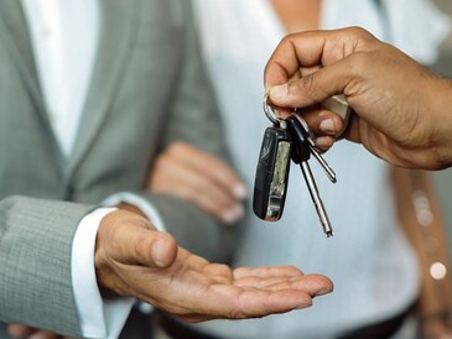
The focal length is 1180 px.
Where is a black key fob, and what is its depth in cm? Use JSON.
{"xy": [273, 175], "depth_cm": 80.1}
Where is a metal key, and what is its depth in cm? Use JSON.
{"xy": [301, 160], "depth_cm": 80.3}
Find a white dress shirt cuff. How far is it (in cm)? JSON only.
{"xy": [89, 292], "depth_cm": 83.0}
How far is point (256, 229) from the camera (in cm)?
112.9
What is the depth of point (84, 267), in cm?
82.4
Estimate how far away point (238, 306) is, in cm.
77.4
